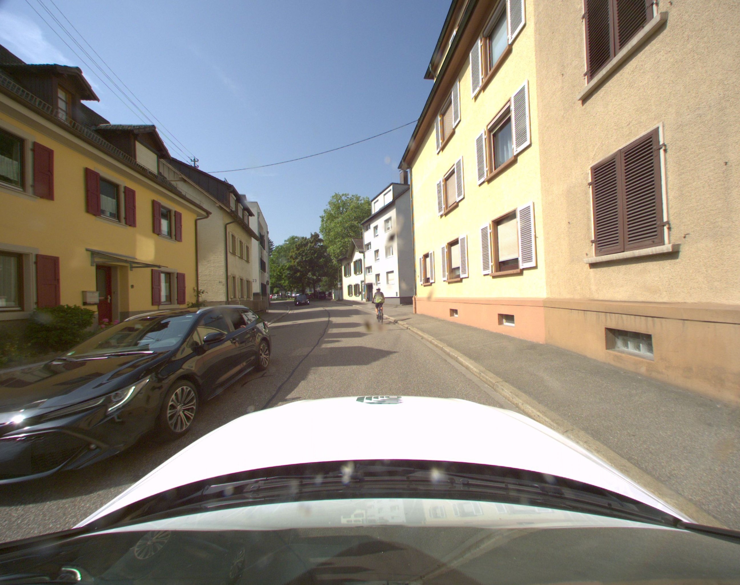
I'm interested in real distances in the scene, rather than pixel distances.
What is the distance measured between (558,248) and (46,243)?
12064 millimetres

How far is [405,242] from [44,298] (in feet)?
80.9

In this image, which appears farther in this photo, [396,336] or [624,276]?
[396,336]

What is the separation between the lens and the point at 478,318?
30.0 ft

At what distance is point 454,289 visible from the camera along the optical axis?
37.0 feet

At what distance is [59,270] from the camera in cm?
711

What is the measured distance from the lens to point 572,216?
208 inches

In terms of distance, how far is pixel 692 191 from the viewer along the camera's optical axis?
3.24 m

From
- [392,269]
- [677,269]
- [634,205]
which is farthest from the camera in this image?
[392,269]

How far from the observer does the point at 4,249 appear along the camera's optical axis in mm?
6076

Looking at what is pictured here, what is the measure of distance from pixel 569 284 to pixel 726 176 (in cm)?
271

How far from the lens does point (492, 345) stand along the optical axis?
655 centimetres

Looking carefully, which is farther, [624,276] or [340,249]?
[340,249]

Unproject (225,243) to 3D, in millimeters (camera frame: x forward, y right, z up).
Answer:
(16997, -9219, 2875)

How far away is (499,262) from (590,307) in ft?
12.0

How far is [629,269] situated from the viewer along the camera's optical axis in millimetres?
4104

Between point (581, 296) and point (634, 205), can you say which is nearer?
point (634, 205)

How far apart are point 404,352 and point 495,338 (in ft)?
8.11

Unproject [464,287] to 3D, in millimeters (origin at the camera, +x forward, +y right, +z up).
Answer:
(10261, 3319, 114)

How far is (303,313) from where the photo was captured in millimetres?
23272

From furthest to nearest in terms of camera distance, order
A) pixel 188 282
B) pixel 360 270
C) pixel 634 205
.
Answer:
pixel 360 270 → pixel 188 282 → pixel 634 205

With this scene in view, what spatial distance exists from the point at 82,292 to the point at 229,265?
1030cm

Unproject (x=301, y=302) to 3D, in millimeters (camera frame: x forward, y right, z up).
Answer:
(39173, -10410, -1618)
